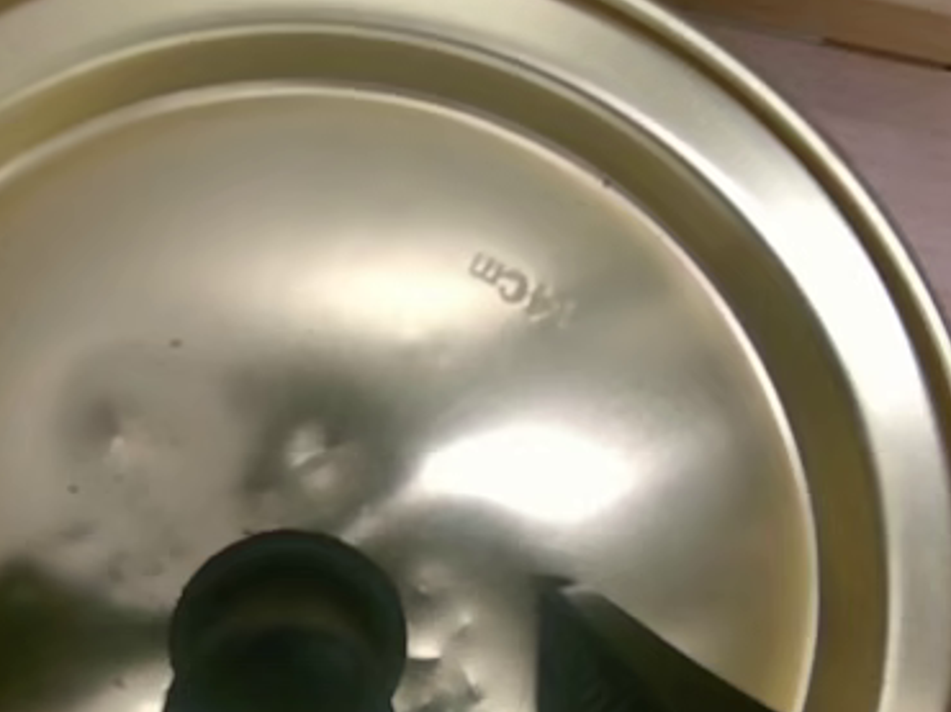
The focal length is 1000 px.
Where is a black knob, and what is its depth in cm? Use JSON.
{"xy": [284, 677], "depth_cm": 9.8}
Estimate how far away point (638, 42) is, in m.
0.116
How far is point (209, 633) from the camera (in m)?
0.103
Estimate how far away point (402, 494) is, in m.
0.123
